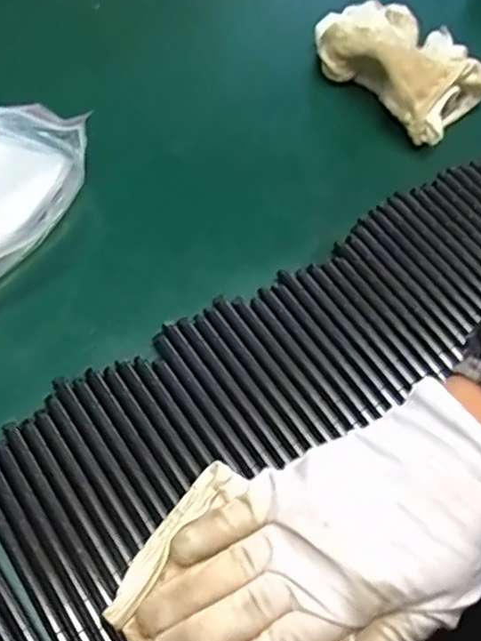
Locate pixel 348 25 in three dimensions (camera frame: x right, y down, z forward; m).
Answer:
(0.072, -0.193, 0.441)

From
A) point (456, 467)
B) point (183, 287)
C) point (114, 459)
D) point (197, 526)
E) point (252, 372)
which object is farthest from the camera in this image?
point (183, 287)

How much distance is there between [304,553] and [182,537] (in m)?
0.055

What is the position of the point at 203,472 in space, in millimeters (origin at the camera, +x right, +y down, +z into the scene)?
(-17, 71, 277)

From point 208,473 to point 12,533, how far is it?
3.62 inches

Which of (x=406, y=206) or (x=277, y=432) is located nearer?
(x=277, y=432)

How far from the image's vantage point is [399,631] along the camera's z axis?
222 millimetres

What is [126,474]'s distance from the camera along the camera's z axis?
0.279m

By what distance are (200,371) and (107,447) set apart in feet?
0.200

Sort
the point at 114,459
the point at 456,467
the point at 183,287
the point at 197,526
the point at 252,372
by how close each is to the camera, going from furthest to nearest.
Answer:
the point at 183,287 → the point at 252,372 → the point at 114,459 → the point at 197,526 → the point at 456,467

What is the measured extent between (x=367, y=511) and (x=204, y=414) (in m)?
0.099

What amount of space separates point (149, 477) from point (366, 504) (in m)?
0.103

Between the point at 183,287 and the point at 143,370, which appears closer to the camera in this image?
the point at 143,370

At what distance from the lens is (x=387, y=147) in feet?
1.353

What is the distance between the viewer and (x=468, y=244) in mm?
362

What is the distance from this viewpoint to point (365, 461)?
248 millimetres

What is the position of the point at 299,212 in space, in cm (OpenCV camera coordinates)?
(3.5, -6.2, 37.8)

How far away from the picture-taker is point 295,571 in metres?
0.230

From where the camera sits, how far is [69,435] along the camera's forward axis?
0.289 meters

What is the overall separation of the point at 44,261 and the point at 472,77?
0.290 meters

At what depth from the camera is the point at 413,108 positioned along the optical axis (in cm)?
40.0

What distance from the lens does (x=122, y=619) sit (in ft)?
0.767
